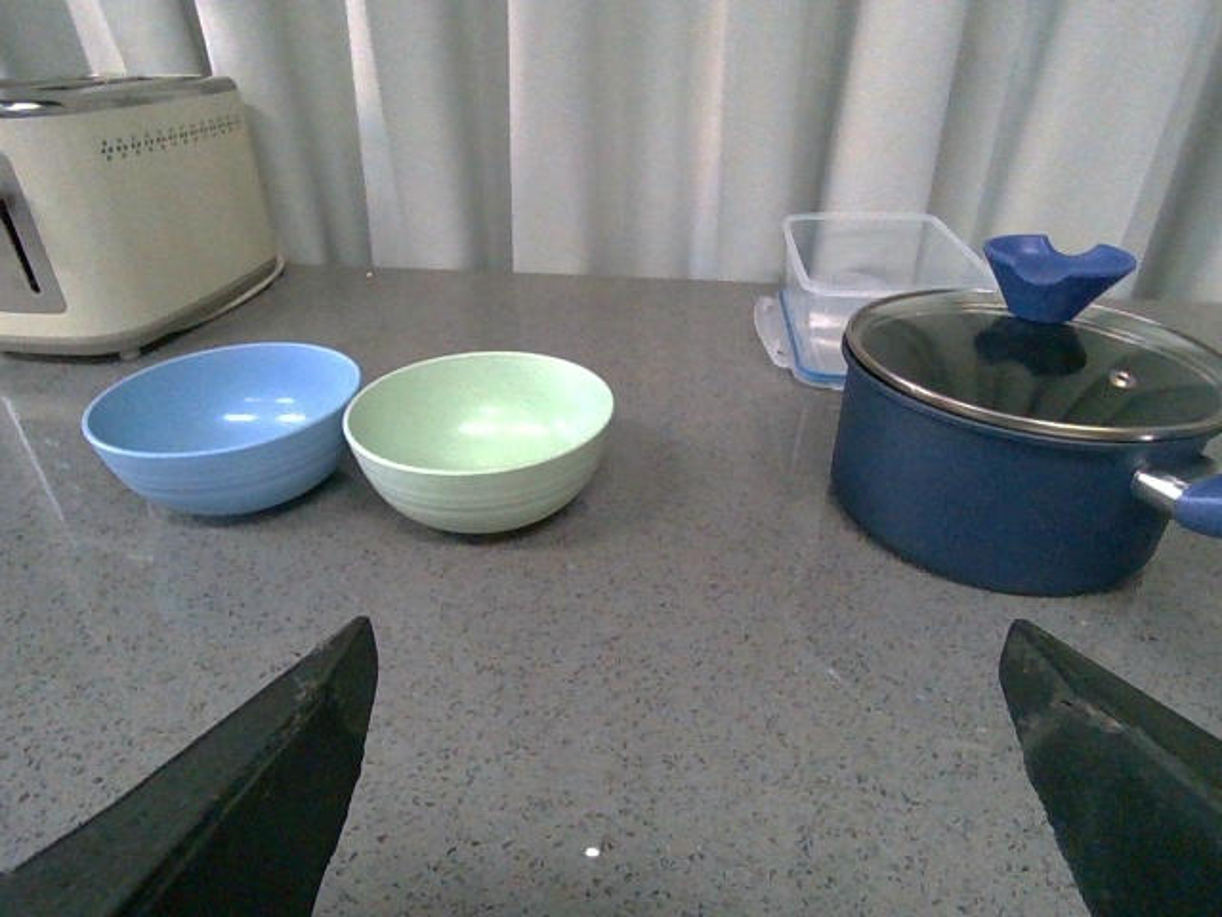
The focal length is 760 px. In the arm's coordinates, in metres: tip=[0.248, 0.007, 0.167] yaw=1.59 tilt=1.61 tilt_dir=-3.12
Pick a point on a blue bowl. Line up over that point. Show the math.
Blue bowl: at (226, 430)
Spot straight below the gripper: below the picture
Error right in the picture ~ -0.238 m
Error up in the picture ~ 0.319 m
Picture right, in the arm's axes = (cos(yaw), sin(yaw)) = (cos(1.59), sin(1.59)) = (-0.019, 1.000)
Picture up, in the arm's axes = (-sin(yaw), cos(yaw)) = (-1.000, -0.019)
Move = error right * picture right + error up * picture up = -0.238 * (-0.019, 1.000) + 0.319 * (-1.000, -0.019) = (-0.314, -0.244) m
New position = tip + move = (0.248, 0.007) + (-0.314, -0.244) = (-0.066, -0.237) m
Distance to move = sqrt((-0.314)**2 + (-0.244)**2) = 0.398 m
Lined up before moving (within 0.02 m)? 0.398 >= 0.02, so no
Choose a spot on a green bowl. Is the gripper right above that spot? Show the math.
Green bowl: at (478, 444)
Spot straight below the gripper: below the picture
Error right in the picture ~ -0.090 m
Error up in the picture ~ 0.310 m
Picture right, in the arm's axes = (cos(yaw), sin(yaw)) = (cos(1.59), sin(1.59)) = (-0.019, 1.000)
Picture up, in the arm's axes = (-sin(yaw), cos(yaw)) = (-1.000, -0.019)
Move = error right * picture right + error up * picture up = -0.090 * (-0.019, 1.000) + 0.310 * (-1.000, -0.019) = (-0.308, -0.096) m
New position = tip + move = (0.248, 0.007) + (-0.308, -0.096) = (-0.060, -0.089) m
Distance to move = sqrt((-0.308)**2 + (-0.096)**2) = 0.323 m
Lined up (within 0.02 m)? 0.323 >= 0.02, so no
